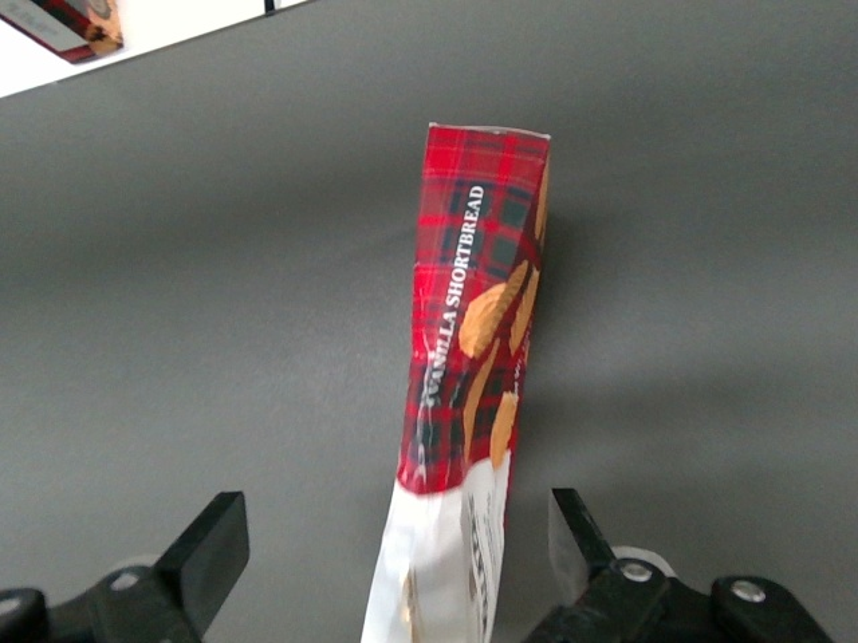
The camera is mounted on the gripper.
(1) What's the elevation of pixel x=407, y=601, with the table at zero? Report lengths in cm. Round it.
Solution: Its height is 11 cm.
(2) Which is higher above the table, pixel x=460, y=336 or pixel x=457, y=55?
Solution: Pixel x=460, y=336 is higher.
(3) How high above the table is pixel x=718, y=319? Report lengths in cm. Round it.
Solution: It's 0 cm up.
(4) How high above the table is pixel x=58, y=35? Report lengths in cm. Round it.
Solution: It's 2 cm up.
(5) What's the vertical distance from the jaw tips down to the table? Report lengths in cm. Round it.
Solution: I'd estimate 11 cm.
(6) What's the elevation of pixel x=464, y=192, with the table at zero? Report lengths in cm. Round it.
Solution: It's 11 cm up.
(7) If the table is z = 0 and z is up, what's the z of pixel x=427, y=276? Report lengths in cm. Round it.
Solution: Its height is 11 cm.
